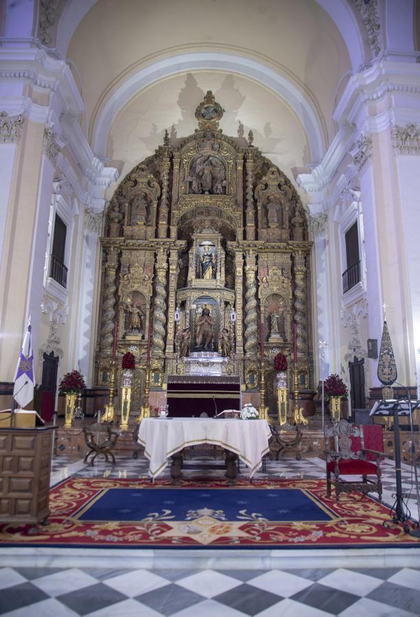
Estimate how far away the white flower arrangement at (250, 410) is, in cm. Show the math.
Endpoints: (240, 412), (258, 413)
Real size ≈ 26.3 cm
Size in pixels = √((258 - 240)² + (413 - 412)²) = 18 px
Focal length ≈ 450 px
Distance from the camera = focal length × real size / size in pixels = 450 × 26.3 / 18 = 657.5 cm
